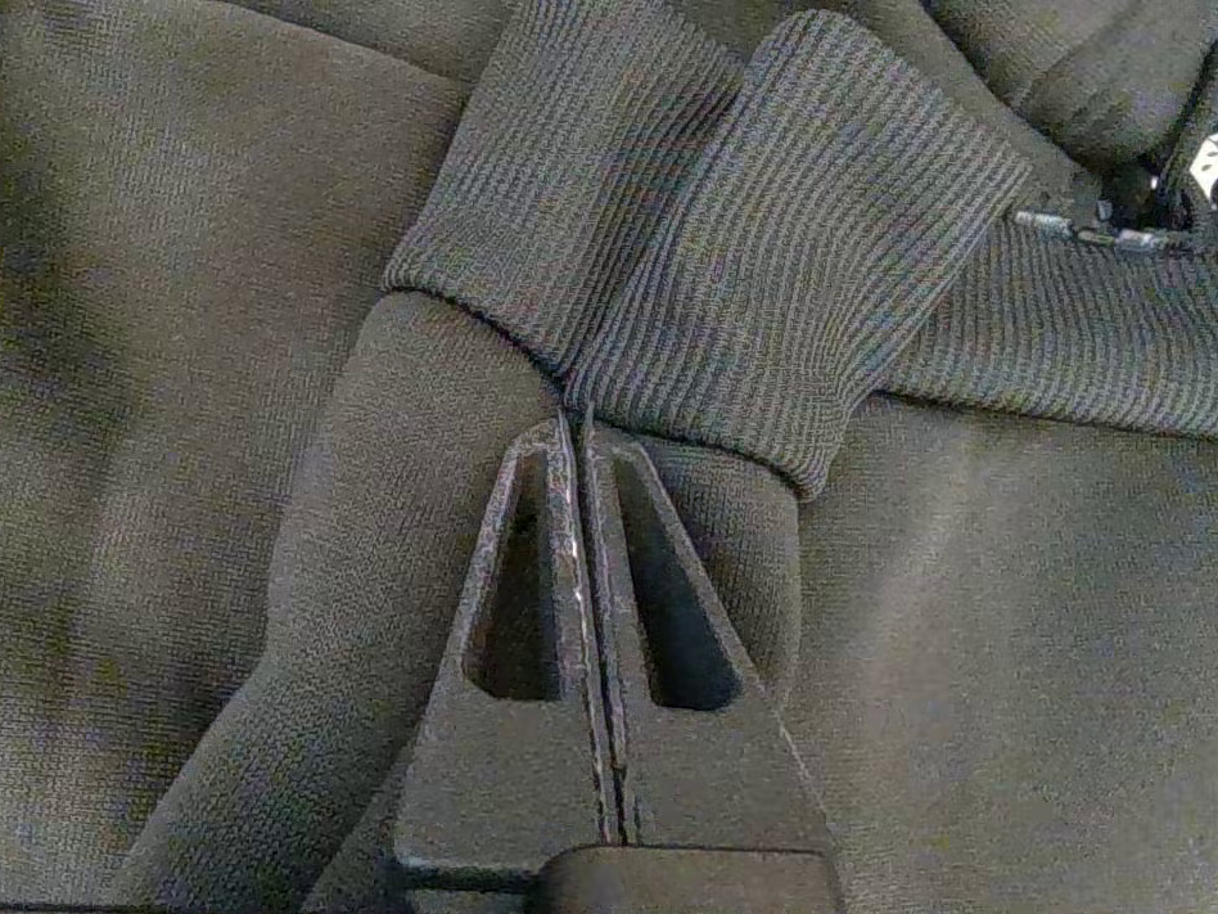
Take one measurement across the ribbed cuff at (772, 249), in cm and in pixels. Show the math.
True size ≈ 4.3 cm
Endpoints: (682, 188), (908, 342)
Size in pixels = √((908 - 682)² + (342 - 188)²) = 273 px
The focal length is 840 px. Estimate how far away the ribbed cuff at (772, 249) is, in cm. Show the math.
Depth = focal length · true size / size in pixels = 840 · 4.3 / 273 = 13.2 cm
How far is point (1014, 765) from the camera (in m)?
0.140
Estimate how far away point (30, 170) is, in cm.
12.5
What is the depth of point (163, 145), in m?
0.131
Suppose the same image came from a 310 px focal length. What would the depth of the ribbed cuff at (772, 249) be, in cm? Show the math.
Depth = focal length · true size / size in pixels = 310 · 4.3 / 273 = 4.9 cm
